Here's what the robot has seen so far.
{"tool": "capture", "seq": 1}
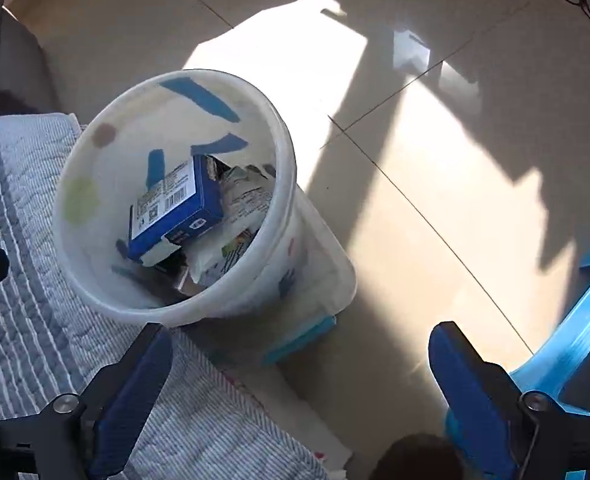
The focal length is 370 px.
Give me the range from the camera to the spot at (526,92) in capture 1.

about 50.2 centimetres

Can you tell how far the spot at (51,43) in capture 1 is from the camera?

about 82.3 centimetres

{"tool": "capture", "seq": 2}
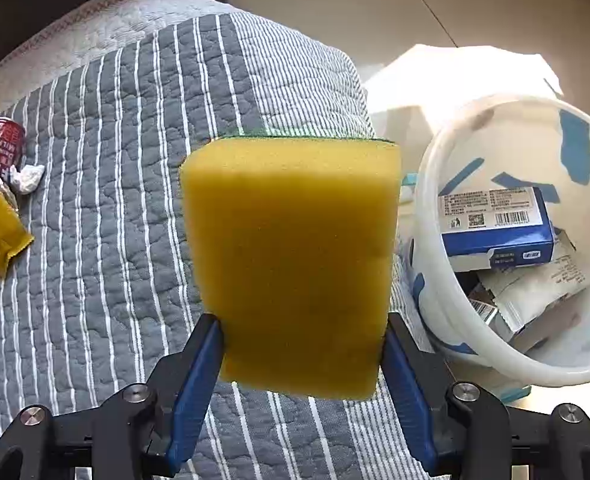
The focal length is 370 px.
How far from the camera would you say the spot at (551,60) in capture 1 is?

about 50.5 centimetres

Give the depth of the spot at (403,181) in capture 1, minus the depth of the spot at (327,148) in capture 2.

41.2 centimetres

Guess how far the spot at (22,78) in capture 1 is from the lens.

about 55.2 centimetres

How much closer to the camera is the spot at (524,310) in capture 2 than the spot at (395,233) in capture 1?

28.0 centimetres

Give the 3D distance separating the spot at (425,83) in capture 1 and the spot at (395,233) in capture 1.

about 26.2 centimetres

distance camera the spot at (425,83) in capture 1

about 54.3 centimetres

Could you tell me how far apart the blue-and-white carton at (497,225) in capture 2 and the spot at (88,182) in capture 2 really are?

about 32.1 centimetres

